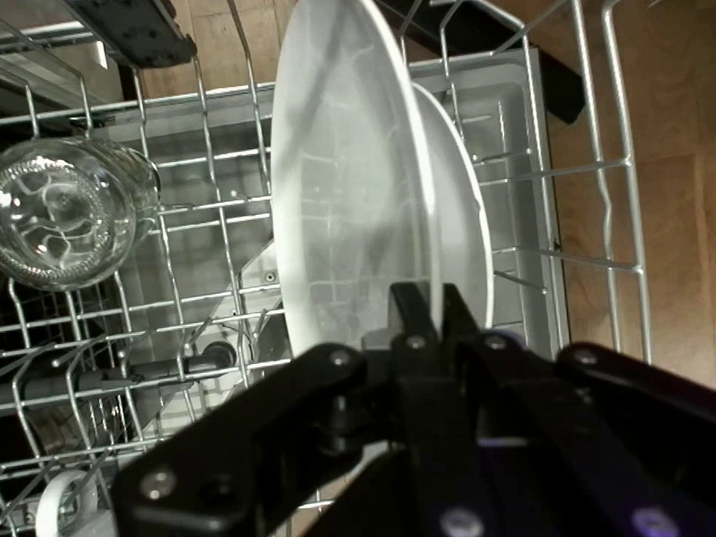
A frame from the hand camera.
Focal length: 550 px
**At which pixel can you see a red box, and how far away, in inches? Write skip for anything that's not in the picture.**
skip

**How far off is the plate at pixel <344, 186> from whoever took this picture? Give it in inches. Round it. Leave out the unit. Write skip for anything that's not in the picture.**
10

